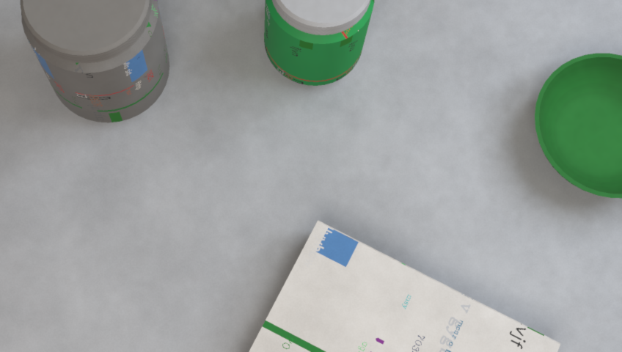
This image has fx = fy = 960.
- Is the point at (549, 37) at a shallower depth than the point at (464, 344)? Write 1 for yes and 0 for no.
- 0
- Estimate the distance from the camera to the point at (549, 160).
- 64 cm
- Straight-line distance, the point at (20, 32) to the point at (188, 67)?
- 12 cm
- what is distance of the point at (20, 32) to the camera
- 68 cm
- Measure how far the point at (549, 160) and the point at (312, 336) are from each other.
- 20 cm
